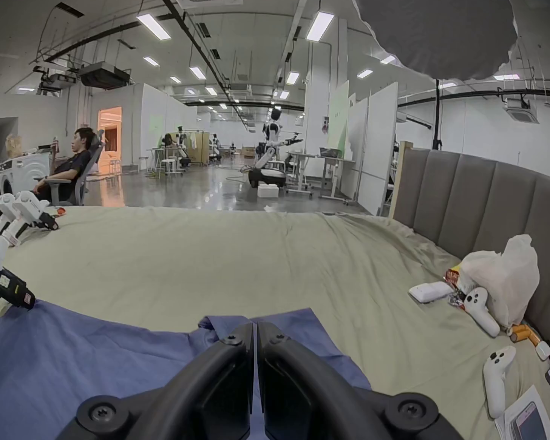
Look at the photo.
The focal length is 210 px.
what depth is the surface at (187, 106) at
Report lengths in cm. Roughly 611.6cm.
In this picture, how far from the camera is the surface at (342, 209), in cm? Roughly 306.5cm.
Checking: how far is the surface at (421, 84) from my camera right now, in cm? Roughly 546.4cm.
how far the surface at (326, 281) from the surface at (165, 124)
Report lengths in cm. Roughly 727.3cm.
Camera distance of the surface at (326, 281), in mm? Roughly 432mm.
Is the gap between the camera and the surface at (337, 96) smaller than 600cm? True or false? True.
